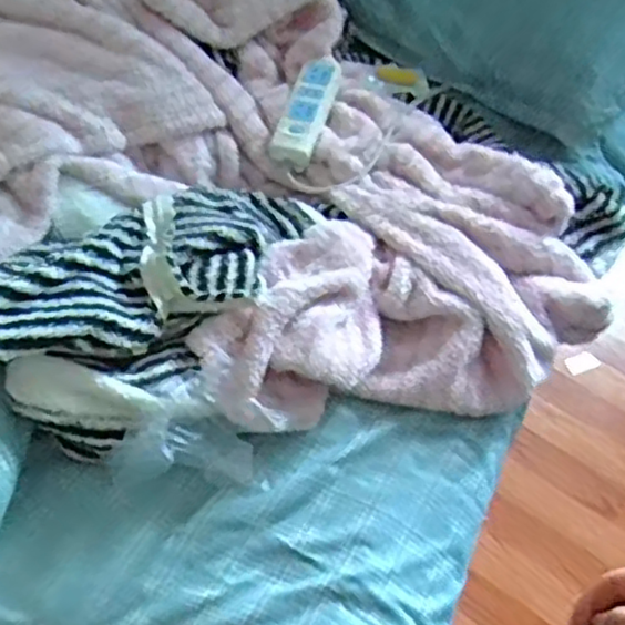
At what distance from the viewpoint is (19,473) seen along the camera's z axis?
0.756 metres

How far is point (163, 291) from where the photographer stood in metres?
0.790

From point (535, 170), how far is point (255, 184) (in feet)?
1.124

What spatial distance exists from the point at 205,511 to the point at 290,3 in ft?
2.146

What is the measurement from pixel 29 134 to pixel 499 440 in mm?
628

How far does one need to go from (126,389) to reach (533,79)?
0.686 meters

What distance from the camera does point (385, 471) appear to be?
84.0cm

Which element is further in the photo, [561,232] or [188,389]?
[561,232]

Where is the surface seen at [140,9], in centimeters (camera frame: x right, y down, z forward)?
(-21.4, -37.7, 95.3)

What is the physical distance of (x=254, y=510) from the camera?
806 mm

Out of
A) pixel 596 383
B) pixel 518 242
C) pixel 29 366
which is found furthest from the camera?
pixel 596 383

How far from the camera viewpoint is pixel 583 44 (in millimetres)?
1043

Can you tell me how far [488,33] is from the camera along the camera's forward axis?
106.9cm

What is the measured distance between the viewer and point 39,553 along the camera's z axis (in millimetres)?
764

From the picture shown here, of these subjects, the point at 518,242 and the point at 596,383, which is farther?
the point at 596,383

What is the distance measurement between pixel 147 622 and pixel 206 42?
684 millimetres

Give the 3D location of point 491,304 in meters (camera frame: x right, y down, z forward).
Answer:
(0.195, -0.010, 0.864)

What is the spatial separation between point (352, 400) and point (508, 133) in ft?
1.541

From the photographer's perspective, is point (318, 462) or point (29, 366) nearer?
point (29, 366)

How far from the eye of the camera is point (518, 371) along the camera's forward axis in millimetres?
885

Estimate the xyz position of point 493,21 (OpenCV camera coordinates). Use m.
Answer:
(0.245, -0.395, 1.063)

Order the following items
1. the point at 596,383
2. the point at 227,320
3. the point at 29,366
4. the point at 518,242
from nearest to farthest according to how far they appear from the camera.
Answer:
1. the point at 29,366
2. the point at 227,320
3. the point at 518,242
4. the point at 596,383

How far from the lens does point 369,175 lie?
96.8 centimetres
